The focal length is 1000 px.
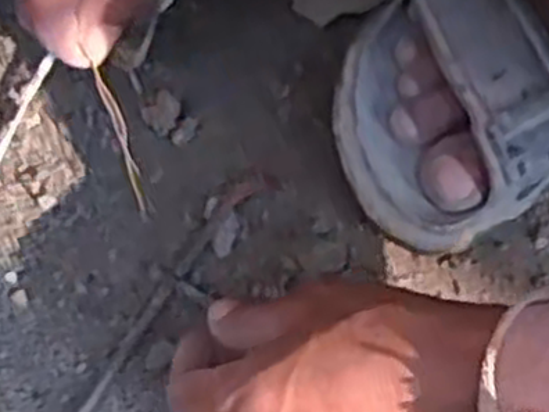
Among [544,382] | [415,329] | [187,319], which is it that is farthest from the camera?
[187,319]

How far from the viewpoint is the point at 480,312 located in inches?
12.48

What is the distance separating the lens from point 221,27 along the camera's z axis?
1.539 feet

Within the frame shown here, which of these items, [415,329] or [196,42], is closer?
[415,329]

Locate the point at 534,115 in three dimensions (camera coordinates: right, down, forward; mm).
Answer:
(103, -35, 406)

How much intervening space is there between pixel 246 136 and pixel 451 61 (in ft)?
0.321

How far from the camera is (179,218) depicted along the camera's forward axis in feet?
1.457

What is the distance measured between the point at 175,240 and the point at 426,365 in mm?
160

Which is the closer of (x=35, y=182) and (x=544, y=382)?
(x=544, y=382)

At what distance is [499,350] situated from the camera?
0.298 metres

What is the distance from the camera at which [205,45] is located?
1.533ft

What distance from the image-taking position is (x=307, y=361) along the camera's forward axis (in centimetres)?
32.7

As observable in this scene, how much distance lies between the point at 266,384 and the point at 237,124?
6.44 inches

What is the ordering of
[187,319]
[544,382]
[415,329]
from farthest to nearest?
[187,319]
[415,329]
[544,382]

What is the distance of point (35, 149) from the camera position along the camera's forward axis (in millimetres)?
447

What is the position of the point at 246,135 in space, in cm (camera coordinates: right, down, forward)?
(-1.3, -3.2, 46.0)

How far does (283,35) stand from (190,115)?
58 mm

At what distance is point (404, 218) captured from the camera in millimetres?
416

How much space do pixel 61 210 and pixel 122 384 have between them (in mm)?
82

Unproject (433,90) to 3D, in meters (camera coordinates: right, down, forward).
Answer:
(0.067, -0.049, 0.433)

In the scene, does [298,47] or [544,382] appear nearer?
[544,382]

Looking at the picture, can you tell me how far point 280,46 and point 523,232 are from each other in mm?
138

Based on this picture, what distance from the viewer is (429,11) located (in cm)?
43.0
